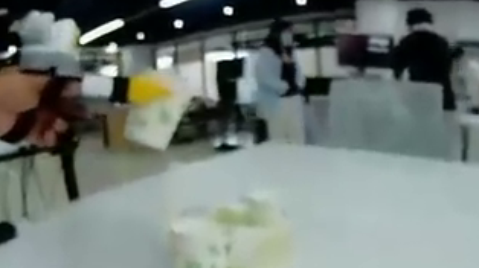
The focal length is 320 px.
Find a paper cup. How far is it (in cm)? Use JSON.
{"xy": [151, 124], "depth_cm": 36.1}
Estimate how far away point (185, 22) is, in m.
5.24
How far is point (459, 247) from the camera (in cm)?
37.7
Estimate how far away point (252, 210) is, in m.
0.41
